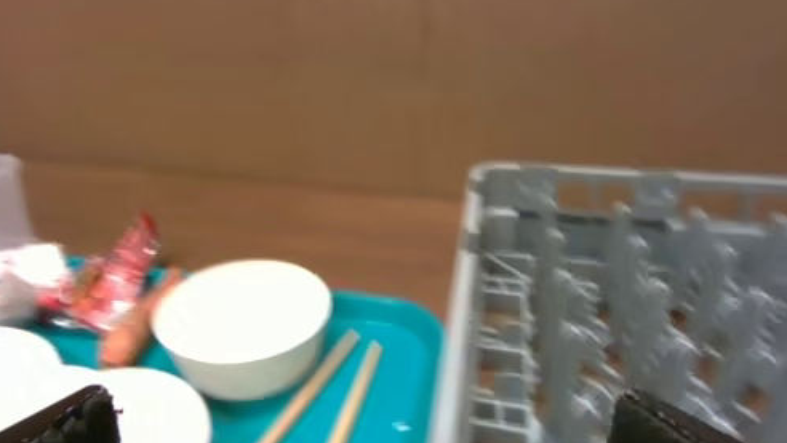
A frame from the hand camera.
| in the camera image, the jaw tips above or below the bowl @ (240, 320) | below |
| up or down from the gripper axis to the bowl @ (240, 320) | down |
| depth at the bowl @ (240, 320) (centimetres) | 37.7 |
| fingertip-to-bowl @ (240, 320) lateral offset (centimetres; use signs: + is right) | -8.9 |
